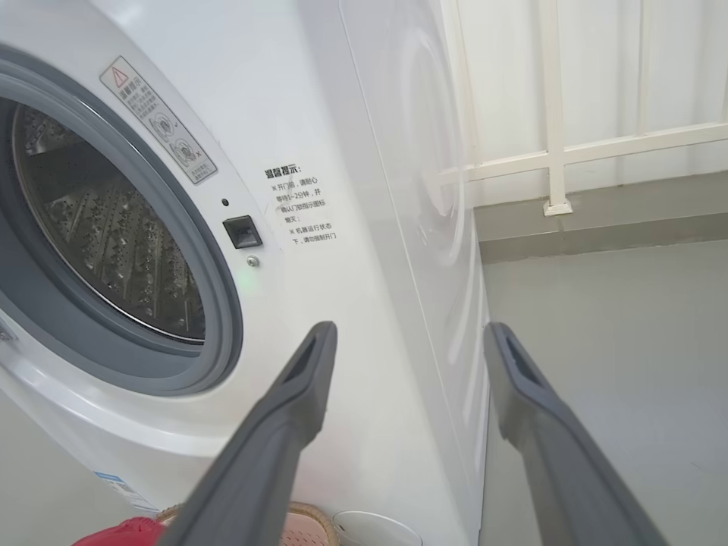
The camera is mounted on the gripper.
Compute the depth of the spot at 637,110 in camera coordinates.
0.817 meters

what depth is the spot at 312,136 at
0.193 meters

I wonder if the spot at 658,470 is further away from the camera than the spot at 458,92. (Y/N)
N

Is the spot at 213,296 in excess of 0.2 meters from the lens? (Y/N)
Y

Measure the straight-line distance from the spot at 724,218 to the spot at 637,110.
0.329 meters

